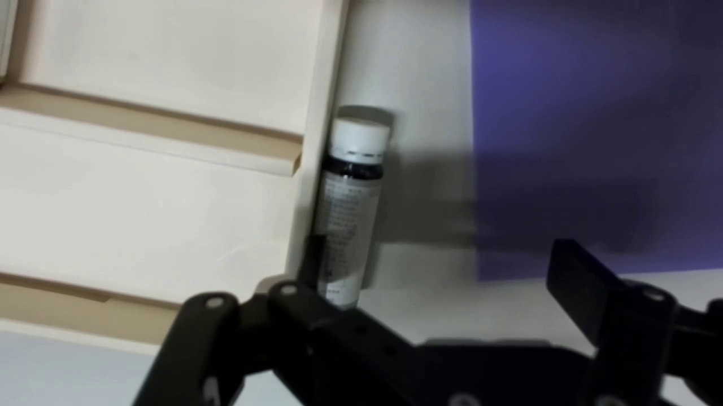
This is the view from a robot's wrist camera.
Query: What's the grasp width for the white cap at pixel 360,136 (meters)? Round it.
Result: 0.02 m.
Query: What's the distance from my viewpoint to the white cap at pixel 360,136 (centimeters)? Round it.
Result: 15 cm.
